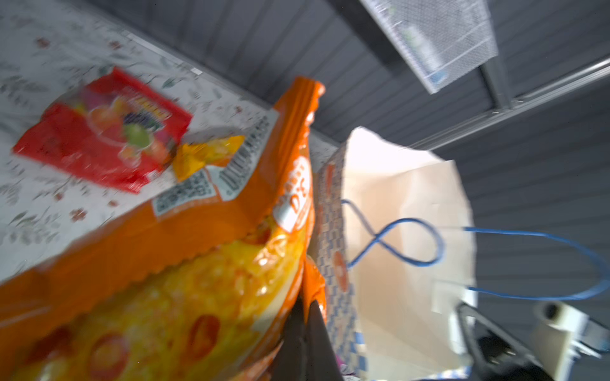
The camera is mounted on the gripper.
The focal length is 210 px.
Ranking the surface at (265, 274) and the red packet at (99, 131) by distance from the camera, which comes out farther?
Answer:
the red packet at (99, 131)
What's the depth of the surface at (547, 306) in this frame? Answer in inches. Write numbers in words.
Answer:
eleven inches
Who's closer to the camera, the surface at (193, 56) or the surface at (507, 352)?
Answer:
the surface at (507, 352)
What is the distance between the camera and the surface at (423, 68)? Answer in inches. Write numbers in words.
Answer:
sixteen inches
